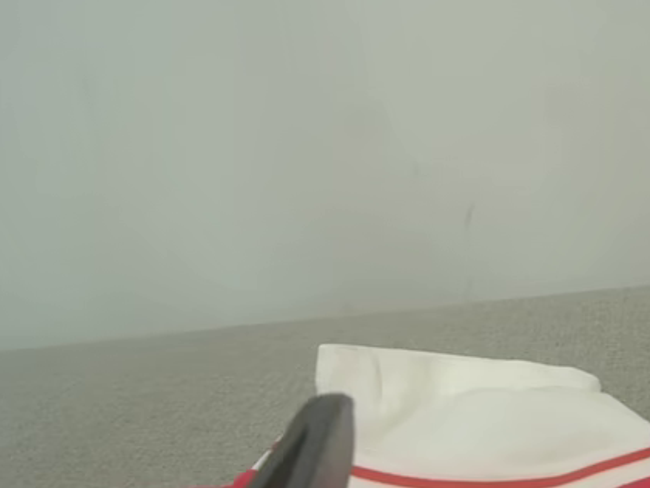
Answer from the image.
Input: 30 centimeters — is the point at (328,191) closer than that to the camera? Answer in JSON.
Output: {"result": false}
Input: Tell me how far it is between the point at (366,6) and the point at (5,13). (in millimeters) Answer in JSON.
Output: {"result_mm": 257}
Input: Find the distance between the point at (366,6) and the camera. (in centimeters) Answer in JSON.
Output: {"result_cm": 50.3}
